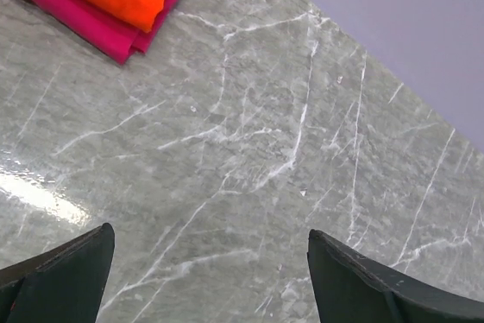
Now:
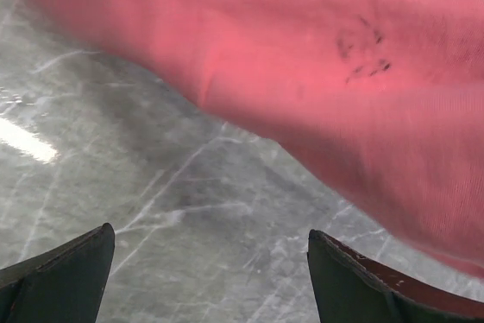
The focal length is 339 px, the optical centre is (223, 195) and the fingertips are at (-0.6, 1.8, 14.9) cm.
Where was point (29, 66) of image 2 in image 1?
[51, 150]
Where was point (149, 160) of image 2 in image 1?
[157, 218]
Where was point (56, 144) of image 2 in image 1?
[74, 213]
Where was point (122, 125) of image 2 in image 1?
[130, 190]
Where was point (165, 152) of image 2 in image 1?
[171, 210]
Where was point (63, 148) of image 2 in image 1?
[80, 215]
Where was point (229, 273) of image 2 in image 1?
[242, 318]
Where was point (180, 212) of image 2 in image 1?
[189, 263]
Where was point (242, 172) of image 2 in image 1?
[246, 220]
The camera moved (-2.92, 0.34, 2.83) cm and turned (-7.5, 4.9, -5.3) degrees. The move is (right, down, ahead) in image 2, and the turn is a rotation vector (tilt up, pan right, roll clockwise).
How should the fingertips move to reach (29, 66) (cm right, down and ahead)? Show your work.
In image 1: (51, 150)
Lens distortion: small
Without the rotation = (51, 150) rotated by (7.5, -4.9, 5.3) degrees = (14, 82)
Shift in y = 82 - 66 = 16 px
Pixels from centre = 82 - 195 = -113 px
Depth = (focal length · move down - pixels from centre · move ahead) / shift = (339 · 0.34 - (-113) · 2.83) / 16 = (115.26 - (-319.79)) / 16 = 435.05 / 16 = 27.2 cm
Right of the camera ≈ -15.7 cm
Down from the camera ≈ -10.5 cm
From the fingertips = (right, down, depth) - fingertips = (-15.7, -10.5, 27.2) - (-0.6, 1.8, 14.9) = (-15.1, -12.3, 12.3) cm
Is that point where the fingertips would close? no
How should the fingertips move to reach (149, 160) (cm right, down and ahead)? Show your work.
In image 1: (157, 218)
Lens distortion: small
Without the rotation = (157, 218) rotated by (7.5, -4.9, 5.3) degrees = (126, 166)
Shift in x = 126 - 149 = -23 px
Pixels from centre = 126 - 223 = -97 px
Depth = (focal length · move right - pixels from centre · move ahead) / shift = (339 · (-2.92) - (-97) · 2.83) / (-23) = (-989.88 - (-274.51)) / (-23) = -715.37 / (-23) = 31.1 cm
Right of the camera = (x - centre x) · depth / focal length = (149 - 223) · 31.1 / 339 = -6.8 cm
Down from the camera = (y - centre y) · depth / focal length = (160 - 195) · 31.1 / 339 = -3.2 cm
From the fingertips = (right, down, depth) - fingertips = (-6.8, -3.2, 31.1) - (-0.6, 1.8, 14.9) = (-6.2, -5.0, 16.2) cm
Is that point where the fingertips would close? no
